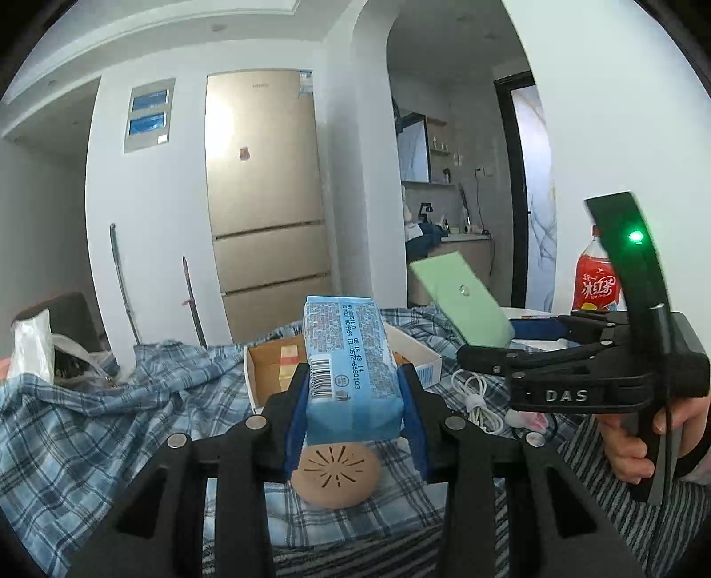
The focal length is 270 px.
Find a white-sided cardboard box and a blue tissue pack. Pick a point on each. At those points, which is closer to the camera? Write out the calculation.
White-sided cardboard box: at (423, 352), depth: about 37.2 cm
Blue tissue pack: at (354, 402), depth: about 9.8 cm
Depths: 9.8 < 37.2
Answer: blue tissue pack
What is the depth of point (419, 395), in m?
0.093
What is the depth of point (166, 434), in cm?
24.8
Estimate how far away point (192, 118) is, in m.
1.191
